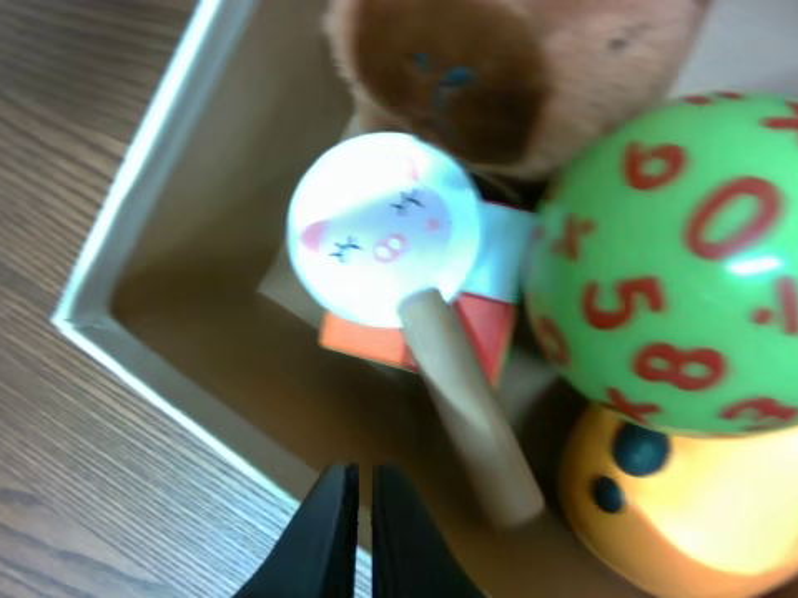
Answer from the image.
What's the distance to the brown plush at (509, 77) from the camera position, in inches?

about 3.6 inches

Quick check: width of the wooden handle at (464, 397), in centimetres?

about 1.4 centimetres

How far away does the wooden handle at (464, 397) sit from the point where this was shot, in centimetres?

about 12.5 centimetres

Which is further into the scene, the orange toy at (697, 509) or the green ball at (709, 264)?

the orange toy

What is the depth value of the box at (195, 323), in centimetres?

about 15.0 centimetres

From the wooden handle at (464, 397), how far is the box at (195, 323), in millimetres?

about 76 millimetres

